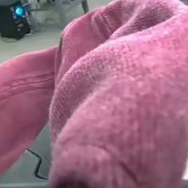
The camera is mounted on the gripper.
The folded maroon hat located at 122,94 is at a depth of 2.5 inches.
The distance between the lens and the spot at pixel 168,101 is 2.6 inches.
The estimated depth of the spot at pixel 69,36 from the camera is 5.0 inches.
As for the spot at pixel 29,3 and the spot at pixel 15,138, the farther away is the spot at pixel 29,3.
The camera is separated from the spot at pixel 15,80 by 6.2 inches.
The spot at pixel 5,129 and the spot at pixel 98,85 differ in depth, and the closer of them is the spot at pixel 98,85.
